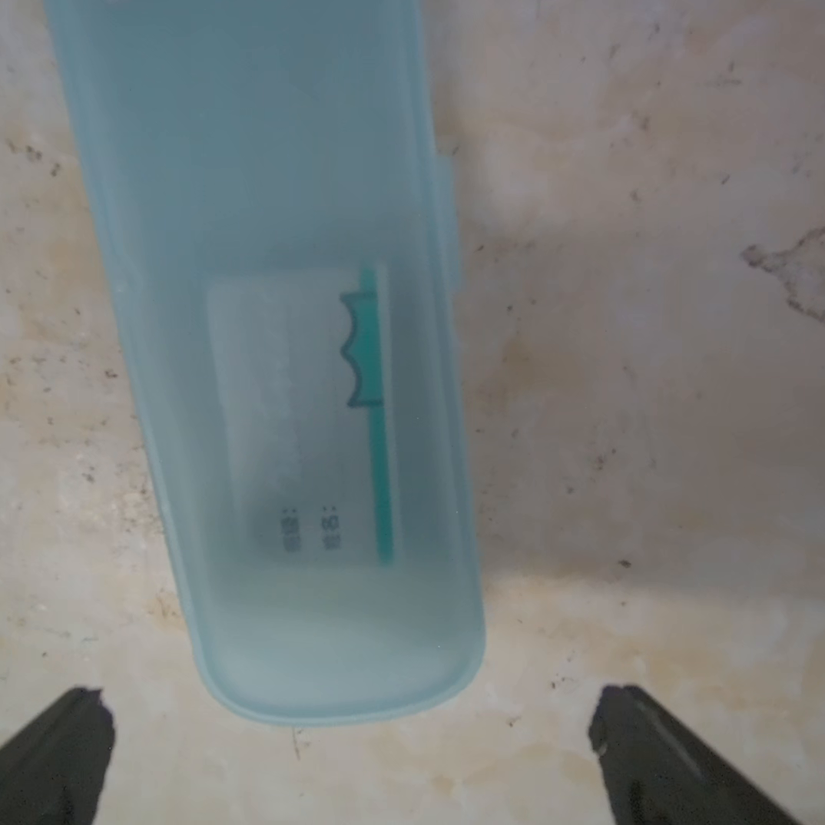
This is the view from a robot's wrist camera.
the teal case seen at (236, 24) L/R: left
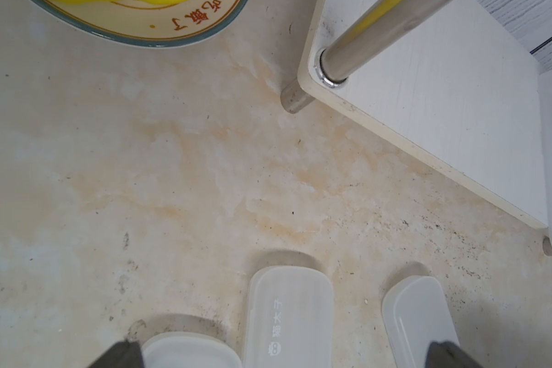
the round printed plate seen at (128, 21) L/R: left
